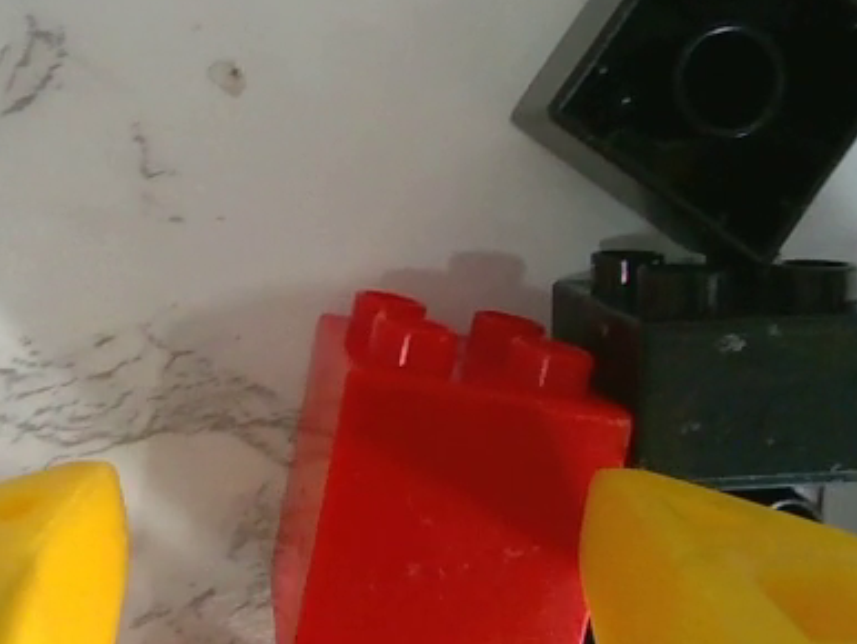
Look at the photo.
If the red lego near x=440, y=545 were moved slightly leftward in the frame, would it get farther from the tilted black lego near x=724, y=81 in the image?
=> Yes
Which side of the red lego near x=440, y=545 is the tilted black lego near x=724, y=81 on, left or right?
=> Right
